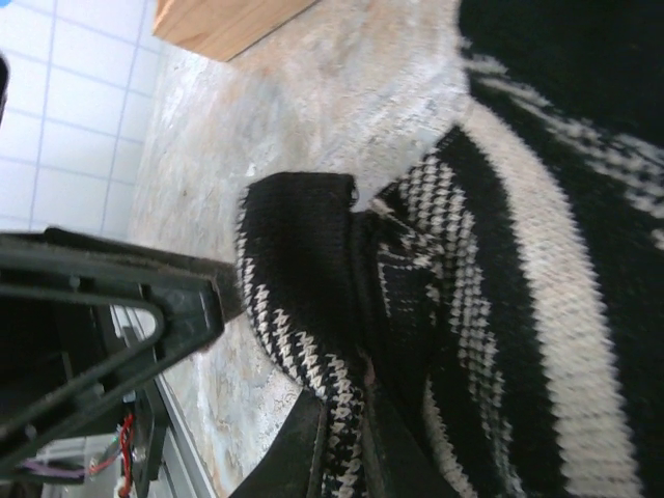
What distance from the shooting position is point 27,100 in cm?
52.6

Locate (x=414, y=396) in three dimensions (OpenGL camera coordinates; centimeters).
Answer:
(1.9, -3.5, -9.8)

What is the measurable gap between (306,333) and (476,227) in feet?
0.14

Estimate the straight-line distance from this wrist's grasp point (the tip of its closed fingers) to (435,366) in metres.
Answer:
0.02

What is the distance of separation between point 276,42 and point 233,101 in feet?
0.19

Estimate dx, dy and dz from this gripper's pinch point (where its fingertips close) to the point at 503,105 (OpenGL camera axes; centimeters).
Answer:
(3.8, 6.9, -0.2)

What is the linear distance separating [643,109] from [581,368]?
4.8 centimetres

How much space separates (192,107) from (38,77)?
1.096ft

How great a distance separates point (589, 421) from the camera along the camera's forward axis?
0.226 feet

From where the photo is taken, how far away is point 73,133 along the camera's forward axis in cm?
56.0

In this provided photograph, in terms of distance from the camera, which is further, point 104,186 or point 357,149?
point 104,186

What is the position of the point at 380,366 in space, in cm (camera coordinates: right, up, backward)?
(1.0, -2.7, -9.3)

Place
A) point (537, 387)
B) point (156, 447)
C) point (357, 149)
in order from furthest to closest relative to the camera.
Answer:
point (156, 447) > point (357, 149) > point (537, 387)

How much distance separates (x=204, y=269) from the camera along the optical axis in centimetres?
14.3

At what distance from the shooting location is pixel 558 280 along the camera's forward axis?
7.6cm

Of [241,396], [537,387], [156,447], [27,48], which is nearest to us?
[537,387]

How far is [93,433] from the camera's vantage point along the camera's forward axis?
338 millimetres

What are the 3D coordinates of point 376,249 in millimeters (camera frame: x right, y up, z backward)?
(9, 0, -93)

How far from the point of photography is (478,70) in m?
0.10

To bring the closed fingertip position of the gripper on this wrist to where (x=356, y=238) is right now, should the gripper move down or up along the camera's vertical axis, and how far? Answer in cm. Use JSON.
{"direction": "up", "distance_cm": 3.7}

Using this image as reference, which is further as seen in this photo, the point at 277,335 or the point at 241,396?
the point at 241,396

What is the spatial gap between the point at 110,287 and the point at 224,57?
0.752 ft

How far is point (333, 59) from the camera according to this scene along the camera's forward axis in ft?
0.54

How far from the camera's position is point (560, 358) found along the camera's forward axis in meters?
0.07

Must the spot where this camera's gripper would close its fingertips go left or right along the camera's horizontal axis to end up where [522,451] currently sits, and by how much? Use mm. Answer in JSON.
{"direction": "right", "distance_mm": 34}

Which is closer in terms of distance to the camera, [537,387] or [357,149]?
[537,387]
